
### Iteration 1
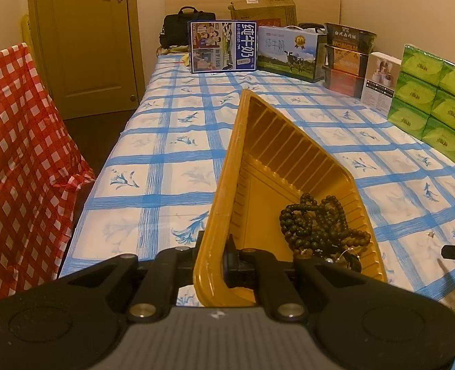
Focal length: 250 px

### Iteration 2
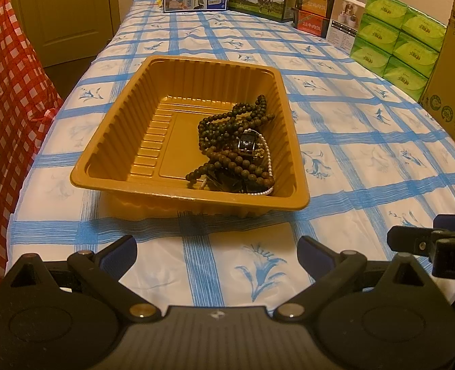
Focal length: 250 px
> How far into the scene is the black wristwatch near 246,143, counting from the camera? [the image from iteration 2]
Roughly 26.3 cm from the viewpoint.
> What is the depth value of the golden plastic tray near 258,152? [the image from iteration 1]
I'd estimate 31.3 cm.
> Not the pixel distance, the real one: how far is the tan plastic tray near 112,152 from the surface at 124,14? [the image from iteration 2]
roughly 183.4 cm
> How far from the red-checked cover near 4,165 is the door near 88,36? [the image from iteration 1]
Just about 155.6 cm.
